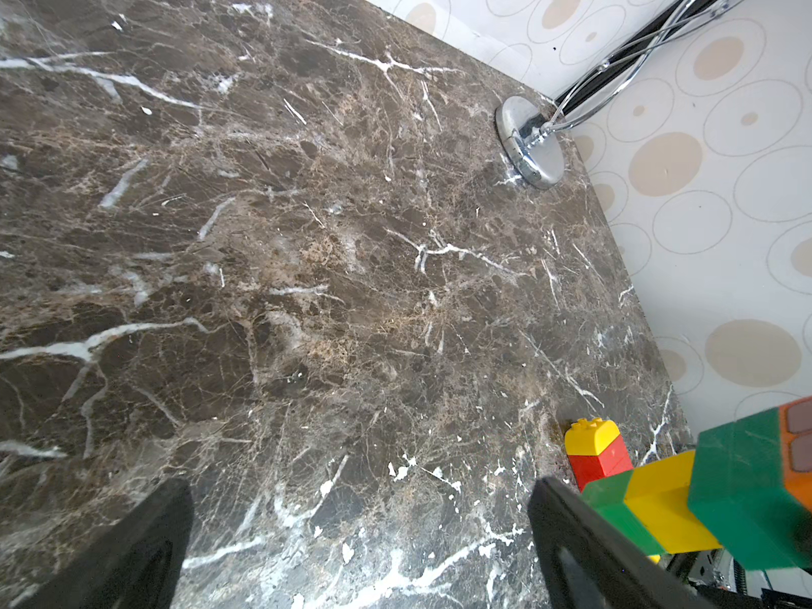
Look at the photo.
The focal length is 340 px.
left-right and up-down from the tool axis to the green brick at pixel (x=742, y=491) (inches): right by 6.7, down by 1.9
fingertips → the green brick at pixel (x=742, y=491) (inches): 7.2
